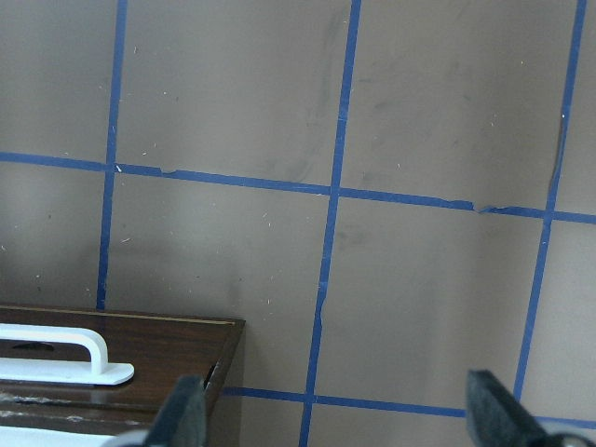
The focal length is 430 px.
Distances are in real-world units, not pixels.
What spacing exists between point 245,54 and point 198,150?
11.2 centimetres

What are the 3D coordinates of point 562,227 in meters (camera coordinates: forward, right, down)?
(0.476, 0.291, 0.003)

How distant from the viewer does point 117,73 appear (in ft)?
1.492

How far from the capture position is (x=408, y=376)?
49.4 centimetres

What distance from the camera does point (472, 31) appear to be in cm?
45.3

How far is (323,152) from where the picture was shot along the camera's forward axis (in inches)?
18.33

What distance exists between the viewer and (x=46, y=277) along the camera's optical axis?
0.478 metres

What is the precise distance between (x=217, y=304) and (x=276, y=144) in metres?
0.187

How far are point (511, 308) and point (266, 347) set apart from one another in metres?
0.279

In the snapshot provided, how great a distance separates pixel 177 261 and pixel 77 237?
11.1 centimetres

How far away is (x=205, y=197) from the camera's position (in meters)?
0.470

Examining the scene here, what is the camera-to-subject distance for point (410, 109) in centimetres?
46.1

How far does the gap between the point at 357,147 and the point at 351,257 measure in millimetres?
120

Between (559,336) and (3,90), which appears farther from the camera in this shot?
(559,336)

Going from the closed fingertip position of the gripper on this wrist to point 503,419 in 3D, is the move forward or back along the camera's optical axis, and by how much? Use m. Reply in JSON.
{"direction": "back", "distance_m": 0.043}

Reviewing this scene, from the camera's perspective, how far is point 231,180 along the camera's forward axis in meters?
0.468

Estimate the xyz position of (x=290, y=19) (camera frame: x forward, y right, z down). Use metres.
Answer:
(0.450, -0.010, -0.215)

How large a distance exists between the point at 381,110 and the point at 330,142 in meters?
0.064

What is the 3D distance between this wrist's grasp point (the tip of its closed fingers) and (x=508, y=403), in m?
0.062

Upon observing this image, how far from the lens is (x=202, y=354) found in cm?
39.0

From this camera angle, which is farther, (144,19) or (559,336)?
(559,336)

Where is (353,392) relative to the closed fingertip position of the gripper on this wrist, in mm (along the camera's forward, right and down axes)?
(335, 50, 134)

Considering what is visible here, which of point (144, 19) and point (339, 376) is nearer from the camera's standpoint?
point (144, 19)

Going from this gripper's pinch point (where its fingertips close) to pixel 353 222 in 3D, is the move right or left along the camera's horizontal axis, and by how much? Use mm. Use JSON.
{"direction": "right", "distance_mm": 47}

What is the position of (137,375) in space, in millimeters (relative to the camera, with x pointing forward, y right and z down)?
(347, -130, 121)
